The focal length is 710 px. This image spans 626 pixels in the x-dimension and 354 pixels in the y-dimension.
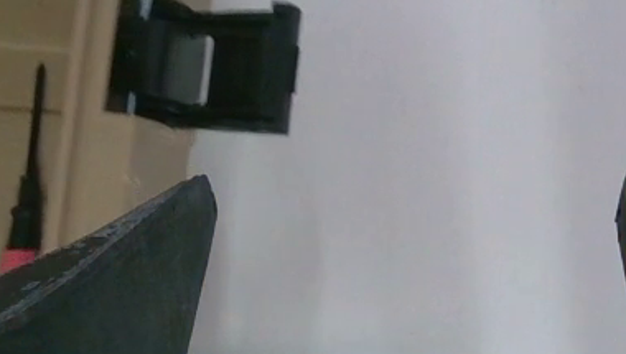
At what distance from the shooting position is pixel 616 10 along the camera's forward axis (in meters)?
0.40

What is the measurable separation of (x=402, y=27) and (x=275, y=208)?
13.0 centimetres

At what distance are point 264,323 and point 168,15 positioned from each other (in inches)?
8.01

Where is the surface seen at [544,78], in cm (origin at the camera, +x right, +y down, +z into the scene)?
(13.7, -5.8, 40.5)

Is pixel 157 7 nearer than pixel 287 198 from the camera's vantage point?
Yes

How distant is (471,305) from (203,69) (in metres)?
0.21

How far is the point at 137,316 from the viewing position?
0.379 ft

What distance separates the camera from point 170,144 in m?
0.32

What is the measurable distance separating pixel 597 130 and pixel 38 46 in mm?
335

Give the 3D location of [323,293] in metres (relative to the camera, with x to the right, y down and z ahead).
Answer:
(0.008, 0.066, 0.418)

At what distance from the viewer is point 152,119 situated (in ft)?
0.92

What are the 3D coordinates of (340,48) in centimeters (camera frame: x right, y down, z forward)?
(1.7, -7.7, 42.2)

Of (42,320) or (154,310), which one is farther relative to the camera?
(154,310)

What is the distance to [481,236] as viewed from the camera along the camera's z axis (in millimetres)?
406

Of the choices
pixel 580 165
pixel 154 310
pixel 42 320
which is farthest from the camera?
pixel 580 165

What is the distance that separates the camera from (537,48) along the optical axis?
406 mm

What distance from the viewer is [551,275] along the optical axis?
40.0cm

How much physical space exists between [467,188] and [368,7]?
12.3 centimetres

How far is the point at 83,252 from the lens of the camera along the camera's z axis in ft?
0.36

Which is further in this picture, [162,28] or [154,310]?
[162,28]

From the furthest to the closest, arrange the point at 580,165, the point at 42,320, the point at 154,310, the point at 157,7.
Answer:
the point at 580,165, the point at 157,7, the point at 154,310, the point at 42,320

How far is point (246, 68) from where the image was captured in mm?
283
